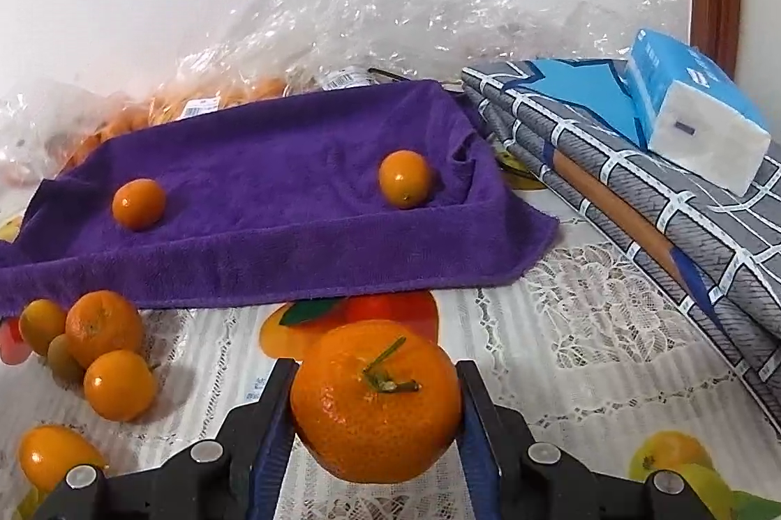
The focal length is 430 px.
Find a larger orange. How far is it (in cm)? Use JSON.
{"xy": [373, 393], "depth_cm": 9.2}
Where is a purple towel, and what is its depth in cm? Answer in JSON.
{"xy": [276, 211], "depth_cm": 26.8}
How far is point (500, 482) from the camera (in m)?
0.070
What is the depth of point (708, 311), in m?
0.151
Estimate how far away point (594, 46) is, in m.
0.394
